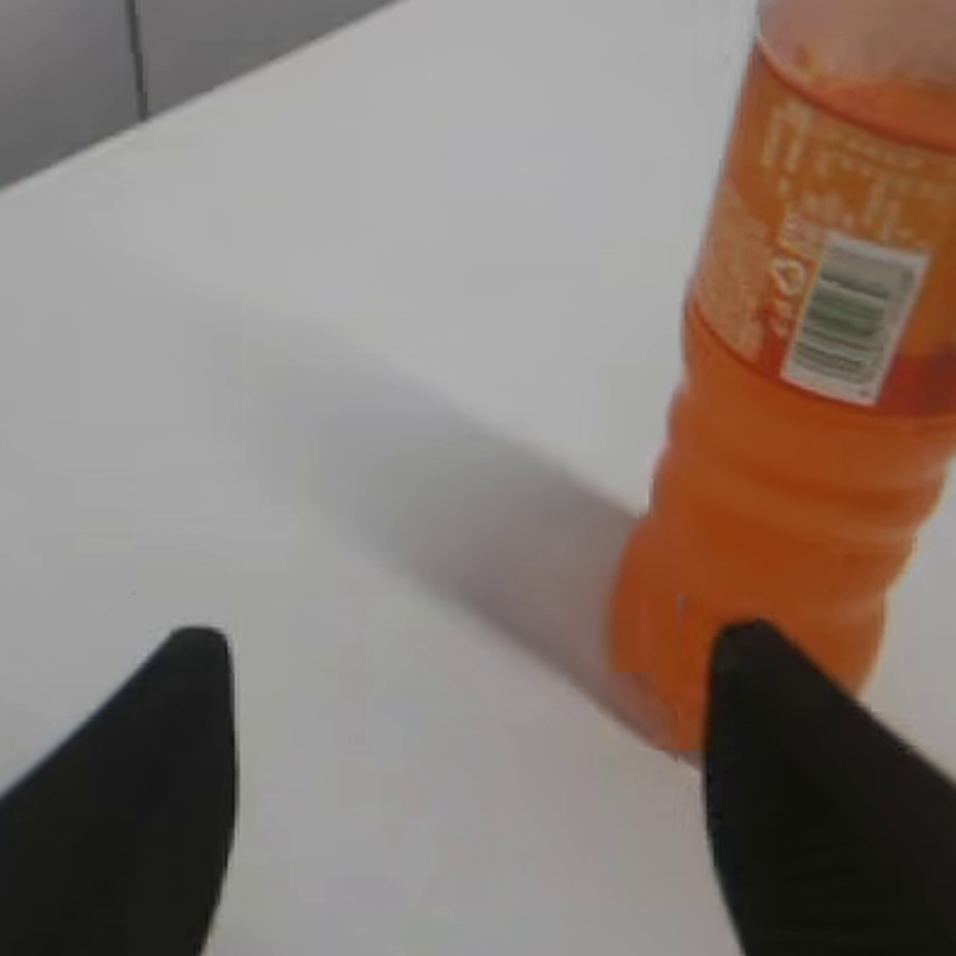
**Question:** Q: lateral offset of the bottle at x=911, y=129 from the end effector's fingertips. A rough figure will do.
**Answer:** That's 67 mm right.

**Question:** From the fingertips, how far forward (along the gripper axis) is the bottle at x=911, y=129? A rough figure will do.
**Answer:** The bottle at x=911, y=129: 80 mm.

